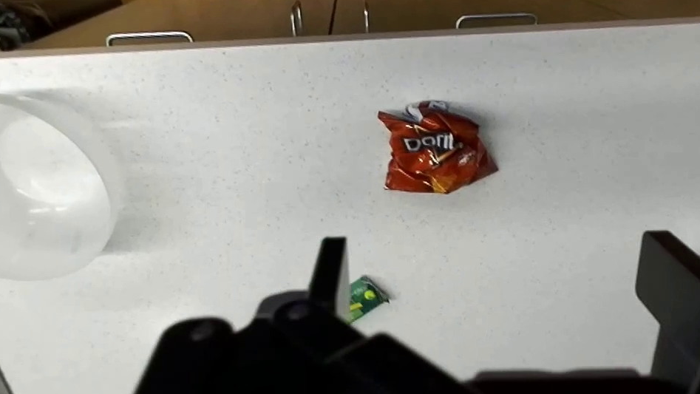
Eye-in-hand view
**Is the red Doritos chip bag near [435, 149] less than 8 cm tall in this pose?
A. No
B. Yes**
B.

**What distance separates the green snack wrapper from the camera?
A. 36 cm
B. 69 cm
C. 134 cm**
B.

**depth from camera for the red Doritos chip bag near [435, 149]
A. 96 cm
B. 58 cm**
B.

